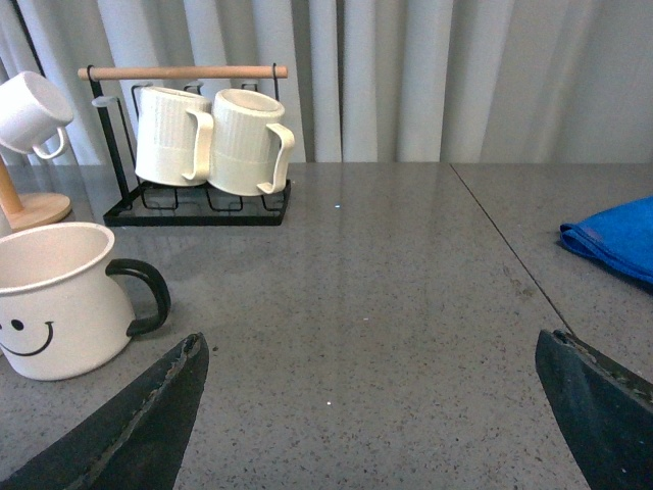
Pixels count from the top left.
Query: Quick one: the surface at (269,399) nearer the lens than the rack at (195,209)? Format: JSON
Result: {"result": true}
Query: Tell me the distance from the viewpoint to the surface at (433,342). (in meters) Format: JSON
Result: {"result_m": 0.326}
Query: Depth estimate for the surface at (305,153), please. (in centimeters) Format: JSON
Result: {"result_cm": 74.0}
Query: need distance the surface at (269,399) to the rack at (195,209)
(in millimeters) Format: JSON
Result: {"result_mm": 338}
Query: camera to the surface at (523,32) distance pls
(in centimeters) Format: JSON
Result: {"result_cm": 63.3}
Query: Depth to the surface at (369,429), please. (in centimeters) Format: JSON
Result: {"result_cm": 25.9}
